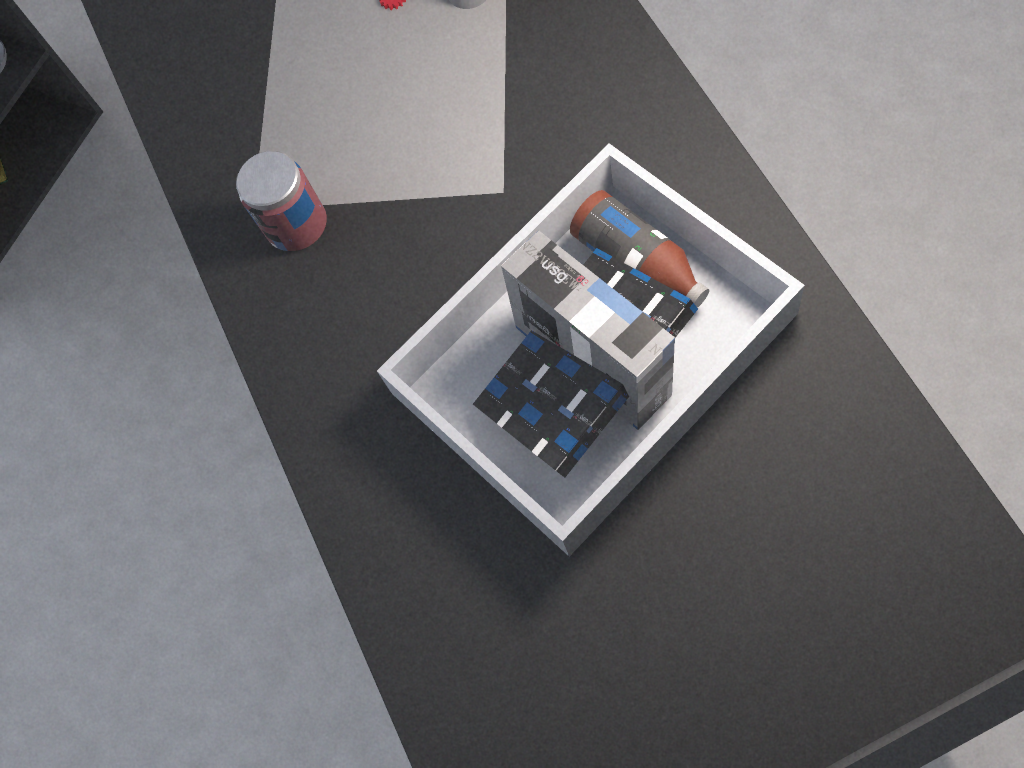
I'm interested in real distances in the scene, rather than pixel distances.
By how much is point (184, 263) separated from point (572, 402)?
5.280 feet

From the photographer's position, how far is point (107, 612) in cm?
230.0

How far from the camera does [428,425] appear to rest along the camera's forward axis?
1331mm

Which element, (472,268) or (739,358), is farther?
(472,268)

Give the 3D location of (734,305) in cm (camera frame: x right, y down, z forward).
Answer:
(26.8, -9.5, 134.5)

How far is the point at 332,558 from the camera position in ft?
4.275

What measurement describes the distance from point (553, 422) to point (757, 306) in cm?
30.0

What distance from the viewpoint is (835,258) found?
235.8 centimetres

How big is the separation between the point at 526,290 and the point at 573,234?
17.7cm

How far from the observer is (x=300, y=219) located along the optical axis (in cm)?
140.5

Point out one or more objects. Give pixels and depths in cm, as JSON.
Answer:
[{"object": "box", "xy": [591, 323], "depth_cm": 119.1}]

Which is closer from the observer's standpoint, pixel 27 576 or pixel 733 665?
pixel 733 665

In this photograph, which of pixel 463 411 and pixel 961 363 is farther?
pixel 961 363

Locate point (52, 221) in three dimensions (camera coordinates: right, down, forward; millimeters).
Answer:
(-1107, -392, 2687)

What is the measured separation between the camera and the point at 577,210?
4.434 ft

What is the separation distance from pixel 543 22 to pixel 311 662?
1.314 meters

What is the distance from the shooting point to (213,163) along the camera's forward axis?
5.043 ft

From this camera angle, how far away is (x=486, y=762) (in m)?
1.194
